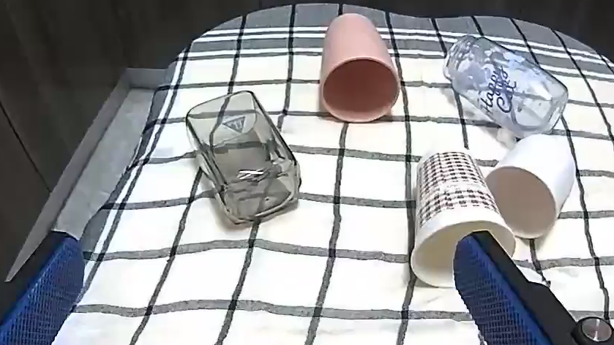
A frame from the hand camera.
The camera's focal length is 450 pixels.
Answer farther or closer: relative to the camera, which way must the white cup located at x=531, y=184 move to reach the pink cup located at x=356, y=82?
Farther
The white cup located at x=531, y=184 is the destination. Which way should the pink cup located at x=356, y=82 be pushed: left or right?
Right
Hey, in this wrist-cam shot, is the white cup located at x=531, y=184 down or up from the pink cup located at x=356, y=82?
Down
